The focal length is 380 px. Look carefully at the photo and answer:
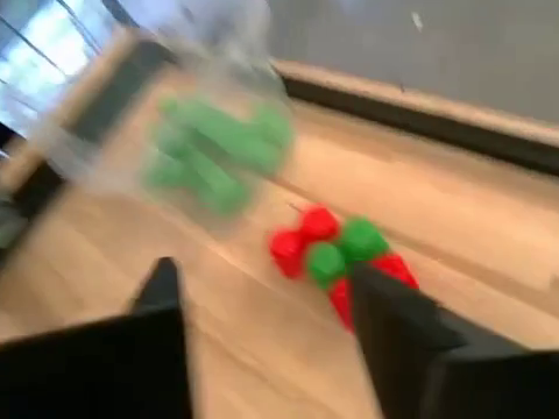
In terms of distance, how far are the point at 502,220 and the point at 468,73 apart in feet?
4.173

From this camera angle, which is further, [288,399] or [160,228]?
[160,228]

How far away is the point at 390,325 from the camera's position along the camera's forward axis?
0.082m

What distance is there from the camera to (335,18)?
172.8 cm

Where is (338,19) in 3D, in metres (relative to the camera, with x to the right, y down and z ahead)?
(0.268, -0.867, 1.717)

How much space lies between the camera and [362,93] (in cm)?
37.0

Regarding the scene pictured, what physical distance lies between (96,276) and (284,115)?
0.270 metres

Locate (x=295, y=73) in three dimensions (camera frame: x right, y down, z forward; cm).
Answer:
(1.7, -15.0, 41.8)

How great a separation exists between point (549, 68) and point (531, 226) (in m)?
1.290

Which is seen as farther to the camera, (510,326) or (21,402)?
(510,326)

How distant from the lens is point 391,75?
1.459 metres

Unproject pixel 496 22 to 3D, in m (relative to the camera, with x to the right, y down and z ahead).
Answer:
(0.807, -0.695, 1.398)

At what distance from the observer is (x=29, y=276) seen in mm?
456

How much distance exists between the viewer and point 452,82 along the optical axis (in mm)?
1349

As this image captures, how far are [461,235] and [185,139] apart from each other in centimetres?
21.9

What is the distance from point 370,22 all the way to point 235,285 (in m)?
1.622

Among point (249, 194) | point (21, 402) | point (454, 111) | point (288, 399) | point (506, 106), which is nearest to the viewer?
point (21, 402)

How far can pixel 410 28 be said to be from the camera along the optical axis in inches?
60.59

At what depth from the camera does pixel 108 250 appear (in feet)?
1.393

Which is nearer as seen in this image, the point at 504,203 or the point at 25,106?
the point at 504,203

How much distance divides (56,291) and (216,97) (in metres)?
0.316

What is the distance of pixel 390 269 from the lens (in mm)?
263

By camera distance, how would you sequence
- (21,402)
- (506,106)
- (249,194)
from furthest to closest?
(506,106) > (249,194) > (21,402)
